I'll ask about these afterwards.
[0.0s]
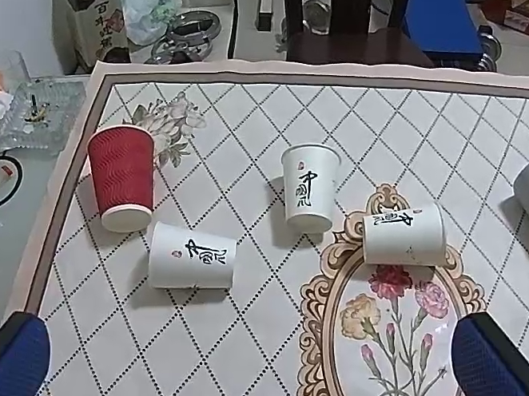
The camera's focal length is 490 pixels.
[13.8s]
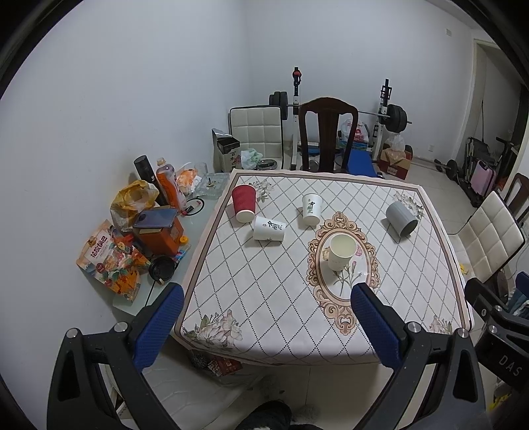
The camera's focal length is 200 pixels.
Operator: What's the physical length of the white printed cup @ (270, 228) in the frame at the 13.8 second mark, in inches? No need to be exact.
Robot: 4 inches or so.
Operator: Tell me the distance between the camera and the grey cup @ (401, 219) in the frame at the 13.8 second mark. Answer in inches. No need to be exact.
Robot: Roughly 21 inches.
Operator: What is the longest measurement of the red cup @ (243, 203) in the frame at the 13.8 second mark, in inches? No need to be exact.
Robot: Estimated 5 inches.
